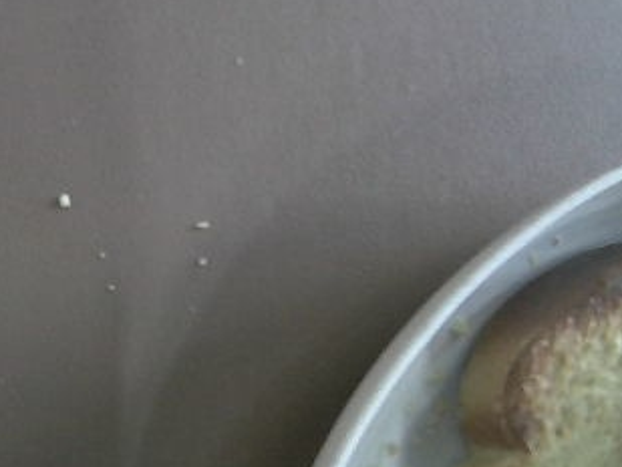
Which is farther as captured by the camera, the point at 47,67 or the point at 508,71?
the point at 508,71

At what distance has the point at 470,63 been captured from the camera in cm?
18.6

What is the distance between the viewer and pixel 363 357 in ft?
0.586

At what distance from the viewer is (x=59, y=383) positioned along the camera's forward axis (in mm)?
157

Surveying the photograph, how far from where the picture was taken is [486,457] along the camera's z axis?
162mm

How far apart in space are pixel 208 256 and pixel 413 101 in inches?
1.96

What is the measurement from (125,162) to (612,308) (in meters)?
0.085

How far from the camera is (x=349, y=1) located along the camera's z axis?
0.176 meters

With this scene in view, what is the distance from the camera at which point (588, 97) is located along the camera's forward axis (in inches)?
7.77

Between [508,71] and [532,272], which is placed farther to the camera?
[508,71]

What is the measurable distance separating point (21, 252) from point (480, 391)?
81 millimetres

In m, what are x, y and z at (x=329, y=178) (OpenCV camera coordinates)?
(0.003, -0.010, 0.175)

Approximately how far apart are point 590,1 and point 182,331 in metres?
0.106

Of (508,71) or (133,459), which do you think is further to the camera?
(508,71)

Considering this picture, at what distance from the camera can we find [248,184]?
169mm

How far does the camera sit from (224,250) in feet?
0.550

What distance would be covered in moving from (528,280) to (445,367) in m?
0.021

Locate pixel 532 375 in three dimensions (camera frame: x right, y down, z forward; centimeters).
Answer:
(3.6, 2.3, 15.8)

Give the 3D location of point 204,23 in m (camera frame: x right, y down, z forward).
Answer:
(-0.019, -0.037, 0.165)

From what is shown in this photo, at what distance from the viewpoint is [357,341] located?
178 mm

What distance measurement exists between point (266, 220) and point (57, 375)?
4.6 centimetres
